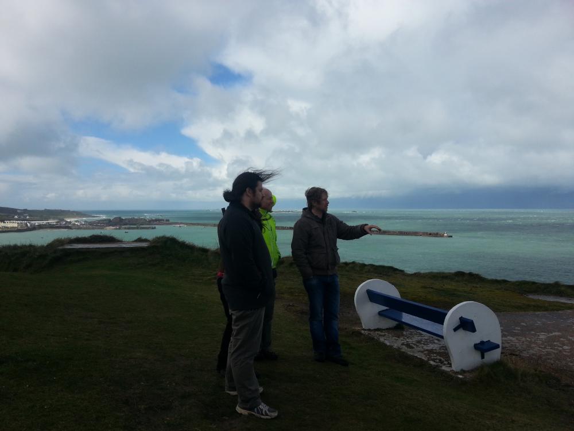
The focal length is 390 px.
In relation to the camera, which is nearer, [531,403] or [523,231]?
[531,403]

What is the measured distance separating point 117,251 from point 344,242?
49154mm

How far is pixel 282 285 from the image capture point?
38.9 ft

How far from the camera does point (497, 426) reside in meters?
3.27

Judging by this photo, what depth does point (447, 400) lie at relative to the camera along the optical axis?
12.5 feet

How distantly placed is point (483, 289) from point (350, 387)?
48.6ft

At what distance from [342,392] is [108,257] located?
40.5ft

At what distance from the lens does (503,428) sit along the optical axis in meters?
3.25

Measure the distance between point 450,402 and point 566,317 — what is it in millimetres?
5770

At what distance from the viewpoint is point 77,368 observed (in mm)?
3492

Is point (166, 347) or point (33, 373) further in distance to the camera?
point (166, 347)

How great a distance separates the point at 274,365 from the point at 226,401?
42.5 inches

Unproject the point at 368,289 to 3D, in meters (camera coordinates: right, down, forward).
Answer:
(1.41, 1.27, 6.63)

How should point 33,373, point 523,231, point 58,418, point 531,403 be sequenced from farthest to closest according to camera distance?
point 523,231, point 531,403, point 33,373, point 58,418

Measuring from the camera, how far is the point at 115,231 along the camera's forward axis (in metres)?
68.2

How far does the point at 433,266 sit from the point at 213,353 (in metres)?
32.0

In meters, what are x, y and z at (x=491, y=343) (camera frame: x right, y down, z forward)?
(2.66, 1.67, 5.03)

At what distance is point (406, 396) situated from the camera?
3674mm

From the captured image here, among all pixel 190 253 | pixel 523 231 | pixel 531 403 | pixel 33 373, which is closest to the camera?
pixel 33 373

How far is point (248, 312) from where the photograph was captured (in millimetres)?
3145

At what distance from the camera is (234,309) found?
10.3ft

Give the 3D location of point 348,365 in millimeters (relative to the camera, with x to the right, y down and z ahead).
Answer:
(727, 1762, 4547)
